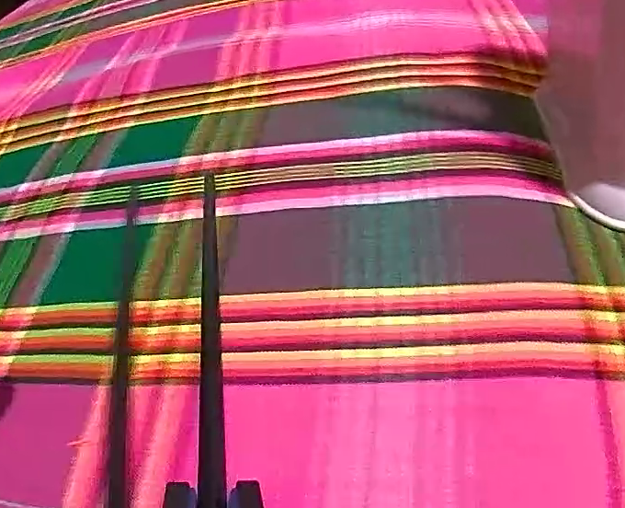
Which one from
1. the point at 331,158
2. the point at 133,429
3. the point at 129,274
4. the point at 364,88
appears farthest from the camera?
the point at 364,88

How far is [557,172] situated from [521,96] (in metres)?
0.05

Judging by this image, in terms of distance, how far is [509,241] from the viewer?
16.6 cm

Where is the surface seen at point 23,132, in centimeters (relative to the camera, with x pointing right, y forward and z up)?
(-15.3, 27.8, 7.2)

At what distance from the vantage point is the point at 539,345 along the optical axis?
0.14m

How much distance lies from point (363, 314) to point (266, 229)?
1.91 inches

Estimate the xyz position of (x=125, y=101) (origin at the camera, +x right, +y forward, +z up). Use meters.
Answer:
(-0.092, 0.275, 0.081)

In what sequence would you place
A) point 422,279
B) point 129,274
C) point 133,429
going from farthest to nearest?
point 129,274 > point 422,279 > point 133,429

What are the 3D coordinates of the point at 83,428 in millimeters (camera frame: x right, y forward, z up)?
(-62, 139, -46)

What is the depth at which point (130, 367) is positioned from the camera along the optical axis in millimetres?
152

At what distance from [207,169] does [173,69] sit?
0.348 feet

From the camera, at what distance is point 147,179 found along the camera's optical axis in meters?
0.22

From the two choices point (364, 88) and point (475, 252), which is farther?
point (364, 88)

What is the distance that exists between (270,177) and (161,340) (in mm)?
76

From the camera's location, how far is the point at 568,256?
15.8 cm

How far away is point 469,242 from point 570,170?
0.05m

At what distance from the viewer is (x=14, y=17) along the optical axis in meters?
0.52

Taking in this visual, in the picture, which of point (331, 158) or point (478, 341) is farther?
point (331, 158)

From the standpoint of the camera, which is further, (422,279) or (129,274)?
(129,274)

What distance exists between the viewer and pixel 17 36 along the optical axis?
0.45 m

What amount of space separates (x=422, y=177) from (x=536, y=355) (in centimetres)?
7.8

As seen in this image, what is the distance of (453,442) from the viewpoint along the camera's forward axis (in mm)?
123

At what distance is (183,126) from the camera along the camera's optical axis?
0.24 metres
